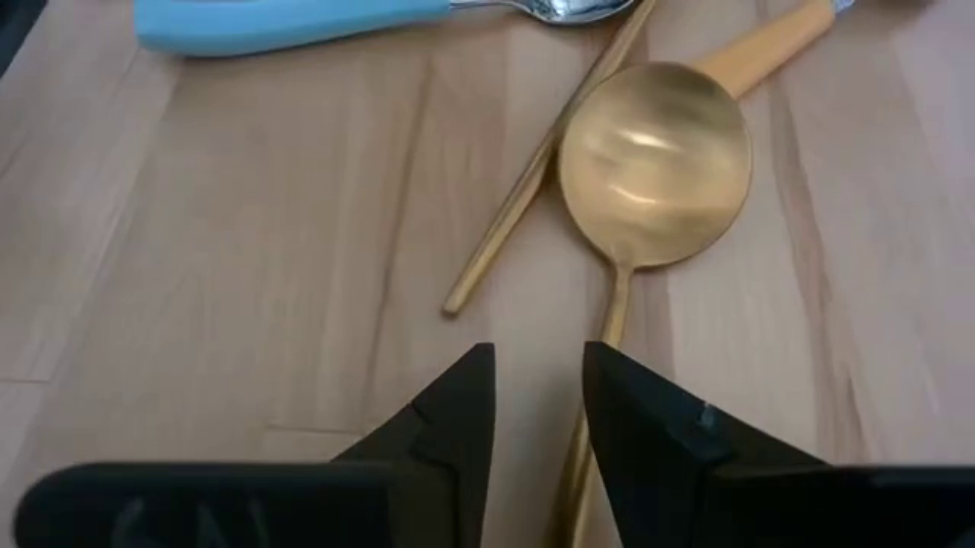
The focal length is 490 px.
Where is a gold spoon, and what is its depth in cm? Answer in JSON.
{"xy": [655, 152], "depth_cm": 12.2}
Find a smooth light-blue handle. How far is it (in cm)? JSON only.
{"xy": [191, 28], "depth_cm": 13.2}
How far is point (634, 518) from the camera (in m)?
0.08
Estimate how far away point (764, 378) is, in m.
0.12
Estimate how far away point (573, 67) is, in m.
0.15
